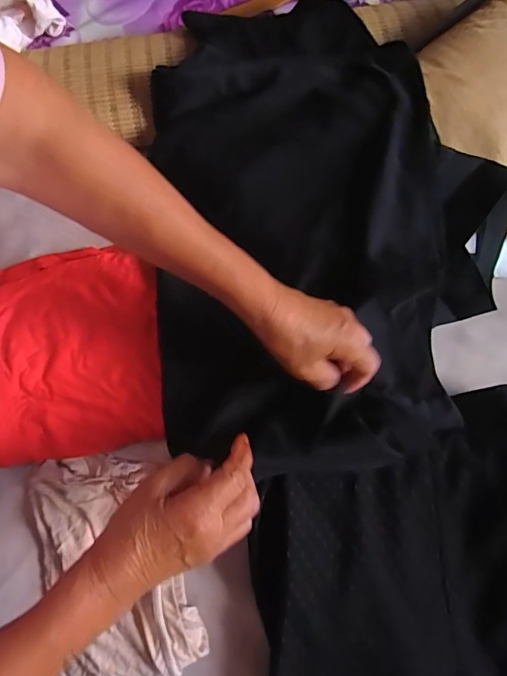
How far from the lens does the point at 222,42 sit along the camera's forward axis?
0.442 meters

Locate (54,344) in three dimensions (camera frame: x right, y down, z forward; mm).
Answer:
(-205, 5, 448)

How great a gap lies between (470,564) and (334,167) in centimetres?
36.8

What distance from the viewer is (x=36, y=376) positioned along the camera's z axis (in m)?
0.442

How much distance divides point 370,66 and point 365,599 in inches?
19.50

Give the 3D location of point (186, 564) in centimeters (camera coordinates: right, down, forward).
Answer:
(-4.5, 14.7, 30.5)

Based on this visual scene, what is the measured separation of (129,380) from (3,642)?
227 millimetres

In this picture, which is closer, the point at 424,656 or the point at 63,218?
the point at 424,656

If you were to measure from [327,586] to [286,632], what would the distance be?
51 mm

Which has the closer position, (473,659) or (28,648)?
(28,648)

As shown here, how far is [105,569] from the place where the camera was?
29.1 cm

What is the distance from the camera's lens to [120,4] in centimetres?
53.3

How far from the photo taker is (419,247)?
38.5 centimetres

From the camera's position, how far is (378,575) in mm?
406

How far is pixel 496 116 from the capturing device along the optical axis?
0.423 meters

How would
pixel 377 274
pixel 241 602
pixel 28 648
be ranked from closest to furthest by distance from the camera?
pixel 28 648
pixel 377 274
pixel 241 602

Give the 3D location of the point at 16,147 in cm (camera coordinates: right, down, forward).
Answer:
(-13.0, -10.4, 22.6)

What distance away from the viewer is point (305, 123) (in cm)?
41.5

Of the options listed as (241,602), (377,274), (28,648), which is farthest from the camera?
(241,602)

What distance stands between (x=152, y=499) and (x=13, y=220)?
0.338 metres

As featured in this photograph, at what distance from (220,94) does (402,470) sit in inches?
16.00

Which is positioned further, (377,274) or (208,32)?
(208,32)

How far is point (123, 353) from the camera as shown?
45.5 centimetres
